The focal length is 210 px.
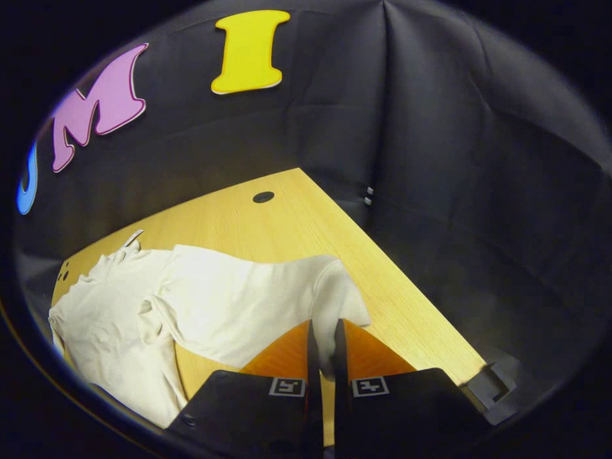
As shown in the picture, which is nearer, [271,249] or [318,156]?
[271,249]

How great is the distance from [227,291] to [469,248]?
0.539 m

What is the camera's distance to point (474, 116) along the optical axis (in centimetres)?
27.0

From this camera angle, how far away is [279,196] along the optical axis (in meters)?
0.498

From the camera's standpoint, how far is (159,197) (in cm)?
50.3

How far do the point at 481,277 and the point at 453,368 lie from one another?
0.379m

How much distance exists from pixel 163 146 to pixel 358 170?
577mm

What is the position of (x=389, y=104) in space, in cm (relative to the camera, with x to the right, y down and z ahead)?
(22.2, -39.9, 45.0)

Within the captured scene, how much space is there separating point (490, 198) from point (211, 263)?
0.577m

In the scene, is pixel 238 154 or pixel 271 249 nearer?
pixel 271 249

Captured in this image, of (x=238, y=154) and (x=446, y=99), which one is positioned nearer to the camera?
(x=446, y=99)

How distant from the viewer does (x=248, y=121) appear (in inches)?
17.74

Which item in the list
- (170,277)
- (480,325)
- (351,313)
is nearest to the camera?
(351,313)

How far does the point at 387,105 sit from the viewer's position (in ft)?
1.505

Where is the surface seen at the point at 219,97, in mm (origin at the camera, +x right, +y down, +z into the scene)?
(-210, -346, 365)

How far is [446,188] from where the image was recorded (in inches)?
16.40

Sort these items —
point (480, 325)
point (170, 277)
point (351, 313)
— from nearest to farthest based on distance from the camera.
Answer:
point (351, 313)
point (170, 277)
point (480, 325)

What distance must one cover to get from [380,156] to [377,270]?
44.4 centimetres

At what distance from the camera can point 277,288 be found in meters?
0.264

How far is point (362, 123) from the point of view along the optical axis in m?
0.527

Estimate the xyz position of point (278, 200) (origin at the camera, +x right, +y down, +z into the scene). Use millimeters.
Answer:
(-65, -76, 484)

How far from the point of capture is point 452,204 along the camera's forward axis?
0.417 m

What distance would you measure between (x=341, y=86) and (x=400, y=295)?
581 millimetres
